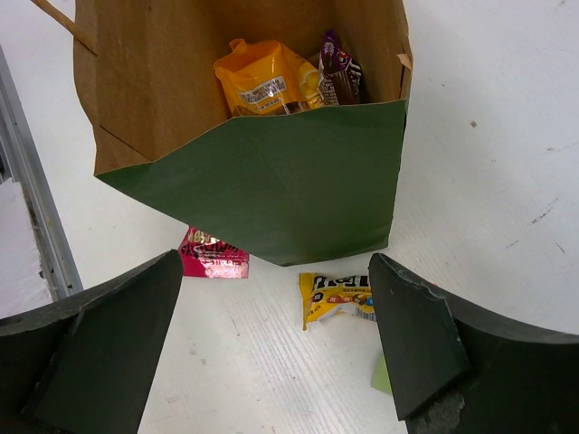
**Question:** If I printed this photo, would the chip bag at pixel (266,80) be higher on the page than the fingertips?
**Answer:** yes

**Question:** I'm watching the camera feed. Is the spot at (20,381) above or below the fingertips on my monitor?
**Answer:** below

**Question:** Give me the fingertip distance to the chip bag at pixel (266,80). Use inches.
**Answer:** around 8.3 inches

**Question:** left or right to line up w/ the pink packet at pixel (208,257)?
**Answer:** left

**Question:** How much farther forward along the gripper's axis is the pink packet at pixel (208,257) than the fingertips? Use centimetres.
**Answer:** around 13.8 centimetres

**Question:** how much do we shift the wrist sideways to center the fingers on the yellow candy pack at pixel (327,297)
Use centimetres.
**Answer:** right by 3.9 centimetres

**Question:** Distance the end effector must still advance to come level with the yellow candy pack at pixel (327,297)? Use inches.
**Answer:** around 2.6 inches

